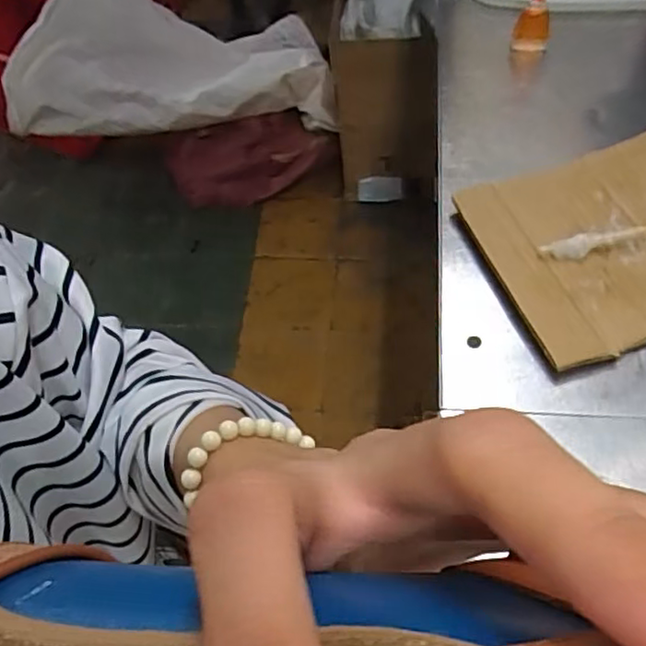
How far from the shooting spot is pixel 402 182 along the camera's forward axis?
1.522 m

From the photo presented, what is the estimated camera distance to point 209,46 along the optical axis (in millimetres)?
1720

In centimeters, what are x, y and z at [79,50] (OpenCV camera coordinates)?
(-57.0, -63.6, 151.4)

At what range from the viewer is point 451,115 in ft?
2.007

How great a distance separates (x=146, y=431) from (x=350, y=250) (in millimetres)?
1315

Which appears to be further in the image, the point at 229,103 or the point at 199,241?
the point at 199,241

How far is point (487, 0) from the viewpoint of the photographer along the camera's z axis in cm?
71.9

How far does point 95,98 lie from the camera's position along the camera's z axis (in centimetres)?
154.2

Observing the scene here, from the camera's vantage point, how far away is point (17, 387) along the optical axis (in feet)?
0.792

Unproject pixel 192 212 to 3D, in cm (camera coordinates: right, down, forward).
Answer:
(-35.8, -30.0, 175.0)

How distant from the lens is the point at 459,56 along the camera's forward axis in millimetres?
672

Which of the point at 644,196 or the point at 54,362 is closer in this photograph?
the point at 54,362

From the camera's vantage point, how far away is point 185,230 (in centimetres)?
176.5

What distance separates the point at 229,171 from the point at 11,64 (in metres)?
0.560

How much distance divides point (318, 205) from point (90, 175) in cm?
64.6

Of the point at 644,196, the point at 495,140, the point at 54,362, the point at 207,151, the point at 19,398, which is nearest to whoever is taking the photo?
the point at 19,398

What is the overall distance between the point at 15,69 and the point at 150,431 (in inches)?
59.28

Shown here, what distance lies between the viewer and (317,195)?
168.8 centimetres

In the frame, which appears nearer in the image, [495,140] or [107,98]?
[495,140]

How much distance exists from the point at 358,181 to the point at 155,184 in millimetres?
569

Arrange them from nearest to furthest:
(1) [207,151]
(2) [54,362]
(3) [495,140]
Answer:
1. (2) [54,362]
2. (3) [495,140]
3. (1) [207,151]

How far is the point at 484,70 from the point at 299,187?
1052 mm

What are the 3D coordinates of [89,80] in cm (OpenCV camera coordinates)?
(-55.0, -56.8, 152.0)
